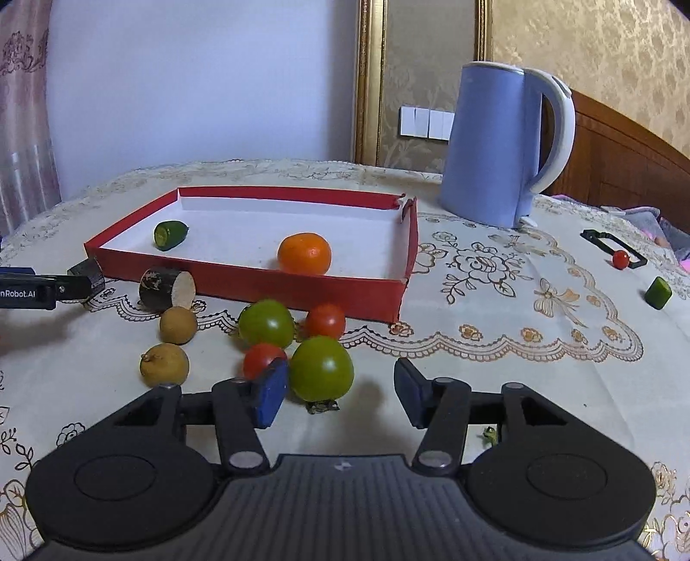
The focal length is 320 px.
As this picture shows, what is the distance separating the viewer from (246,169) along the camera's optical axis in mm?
628

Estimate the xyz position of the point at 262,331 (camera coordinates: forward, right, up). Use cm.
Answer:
(18.4, -4.6, -2.5)

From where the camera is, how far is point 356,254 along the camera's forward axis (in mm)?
312

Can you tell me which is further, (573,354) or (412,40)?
(412,40)

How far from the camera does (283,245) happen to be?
0.262m

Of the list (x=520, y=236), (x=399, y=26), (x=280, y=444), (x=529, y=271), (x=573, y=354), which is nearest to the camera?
(x=280, y=444)

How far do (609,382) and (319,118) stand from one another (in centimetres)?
98.8

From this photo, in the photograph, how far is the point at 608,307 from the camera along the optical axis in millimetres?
250

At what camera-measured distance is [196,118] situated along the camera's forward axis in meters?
0.869

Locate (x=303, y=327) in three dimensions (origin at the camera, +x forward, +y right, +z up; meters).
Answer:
(0.222, -0.027, -0.027)

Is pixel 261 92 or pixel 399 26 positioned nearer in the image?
pixel 399 26

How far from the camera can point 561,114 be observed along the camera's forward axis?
279 mm

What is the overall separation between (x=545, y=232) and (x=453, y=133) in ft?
0.665

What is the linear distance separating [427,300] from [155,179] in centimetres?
62.8

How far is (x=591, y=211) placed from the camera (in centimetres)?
57.4

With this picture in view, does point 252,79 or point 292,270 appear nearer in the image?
point 292,270

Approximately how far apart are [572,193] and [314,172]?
89.2 centimetres

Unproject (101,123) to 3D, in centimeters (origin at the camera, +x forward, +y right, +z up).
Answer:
(81.8, -88.4, 60.6)

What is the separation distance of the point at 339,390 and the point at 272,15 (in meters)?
1.073

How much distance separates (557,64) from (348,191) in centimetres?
108.4

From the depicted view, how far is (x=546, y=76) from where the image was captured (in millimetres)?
276

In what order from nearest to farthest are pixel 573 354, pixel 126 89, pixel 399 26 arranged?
pixel 573 354
pixel 399 26
pixel 126 89

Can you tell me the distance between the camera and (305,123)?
35.98 inches
